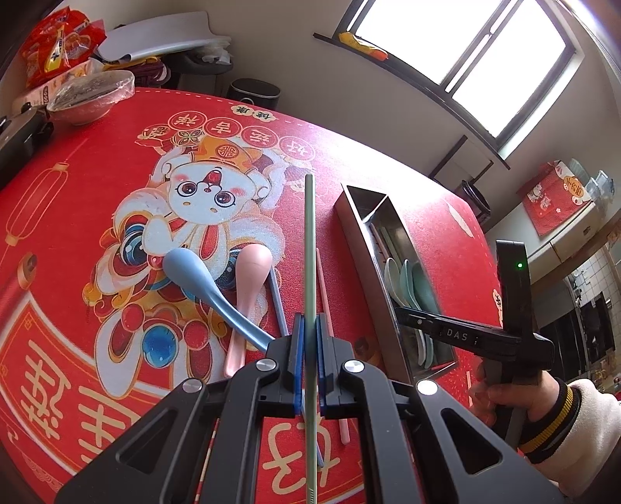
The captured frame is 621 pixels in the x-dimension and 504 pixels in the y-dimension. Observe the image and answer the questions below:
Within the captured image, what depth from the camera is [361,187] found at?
340 mm

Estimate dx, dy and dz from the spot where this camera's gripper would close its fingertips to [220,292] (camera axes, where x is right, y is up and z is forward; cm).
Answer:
(-8.0, 0.3, 7.4)

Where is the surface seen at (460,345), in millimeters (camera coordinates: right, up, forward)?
(123, -71, 156)

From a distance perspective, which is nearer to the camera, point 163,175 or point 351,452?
point 351,452

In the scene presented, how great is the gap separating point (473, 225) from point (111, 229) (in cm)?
80.8

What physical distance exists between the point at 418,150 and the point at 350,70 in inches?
25.19

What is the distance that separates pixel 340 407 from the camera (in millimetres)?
65

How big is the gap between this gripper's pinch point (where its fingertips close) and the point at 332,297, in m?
0.139

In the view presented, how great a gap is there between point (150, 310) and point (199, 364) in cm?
6.7

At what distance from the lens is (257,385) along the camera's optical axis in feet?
0.227

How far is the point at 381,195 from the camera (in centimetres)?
36.2

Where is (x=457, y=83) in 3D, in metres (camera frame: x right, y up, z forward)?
(0.868, 1.019, 0.909)

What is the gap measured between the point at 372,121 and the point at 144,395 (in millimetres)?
1377

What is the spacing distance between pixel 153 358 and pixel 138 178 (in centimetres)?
22.6

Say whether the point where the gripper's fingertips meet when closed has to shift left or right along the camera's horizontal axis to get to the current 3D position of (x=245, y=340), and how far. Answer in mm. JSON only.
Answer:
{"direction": "left", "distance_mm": 55}

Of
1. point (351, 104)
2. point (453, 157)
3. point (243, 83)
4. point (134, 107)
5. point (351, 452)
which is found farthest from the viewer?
point (453, 157)

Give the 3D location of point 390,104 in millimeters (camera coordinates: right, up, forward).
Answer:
(427, 802, 1012)

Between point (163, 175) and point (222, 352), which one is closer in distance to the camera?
point (222, 352)

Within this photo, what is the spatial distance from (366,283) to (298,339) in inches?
7.83

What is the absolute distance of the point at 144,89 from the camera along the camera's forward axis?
0.357 m

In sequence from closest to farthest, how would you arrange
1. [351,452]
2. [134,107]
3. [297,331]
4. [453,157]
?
[297,331]
[351,452]
[134,107]
[453,157]

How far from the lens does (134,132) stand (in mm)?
280

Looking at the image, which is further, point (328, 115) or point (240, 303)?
point (328, 115)

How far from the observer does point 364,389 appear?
0.067 m

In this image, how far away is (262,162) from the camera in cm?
34.7

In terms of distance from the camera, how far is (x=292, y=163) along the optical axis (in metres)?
0.375

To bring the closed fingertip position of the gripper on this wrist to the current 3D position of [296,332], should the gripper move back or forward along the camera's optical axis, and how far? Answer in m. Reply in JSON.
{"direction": "back", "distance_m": 0.029}
